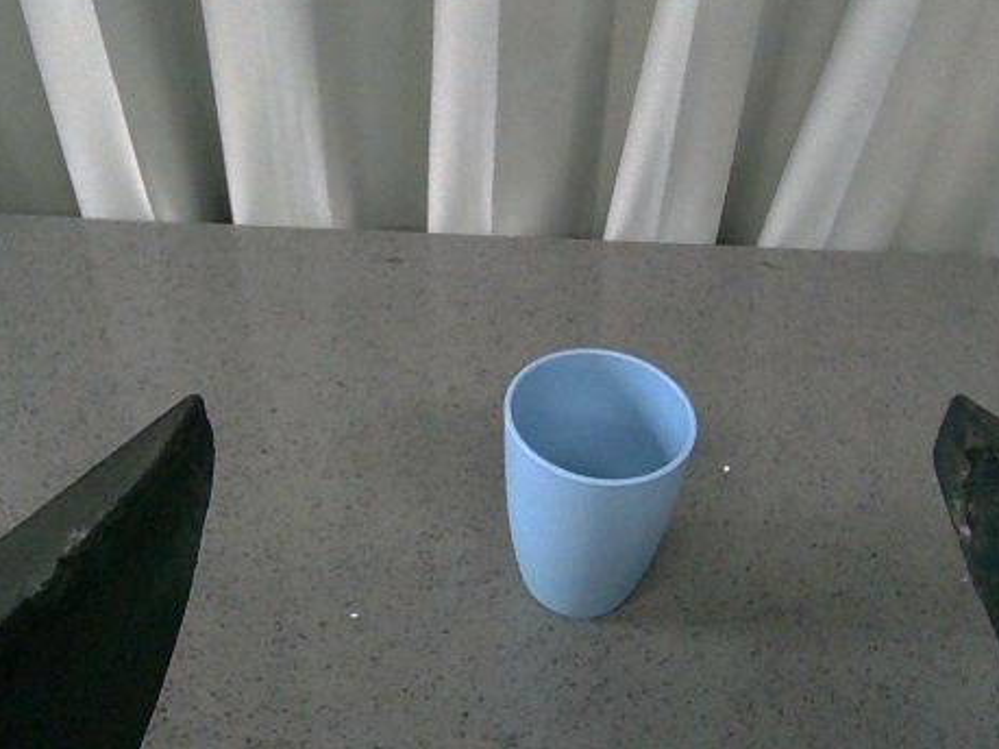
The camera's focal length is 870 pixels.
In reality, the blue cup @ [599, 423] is 7 cm wide.
